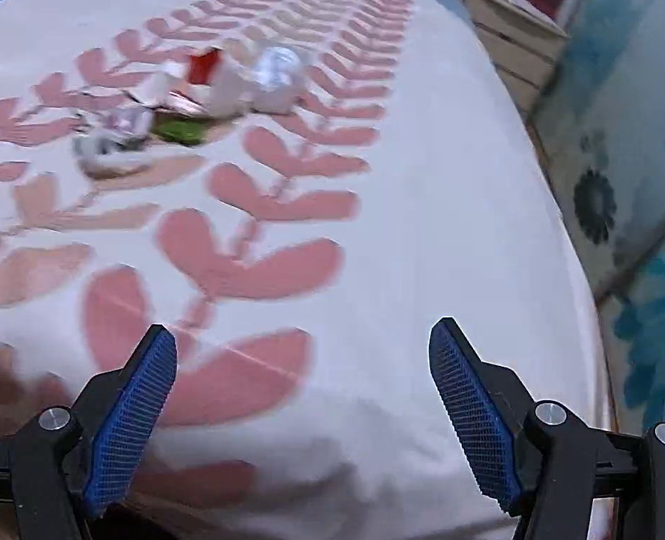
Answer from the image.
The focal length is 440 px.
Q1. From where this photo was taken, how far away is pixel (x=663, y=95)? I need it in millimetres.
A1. Around 989 mm.

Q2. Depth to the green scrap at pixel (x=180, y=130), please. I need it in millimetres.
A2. 323 mm from the camera.

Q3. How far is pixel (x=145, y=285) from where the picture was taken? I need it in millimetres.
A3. That's 194 mm.

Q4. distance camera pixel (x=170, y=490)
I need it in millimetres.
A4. I'd estimate 183 mm.

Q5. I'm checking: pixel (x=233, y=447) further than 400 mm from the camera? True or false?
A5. false

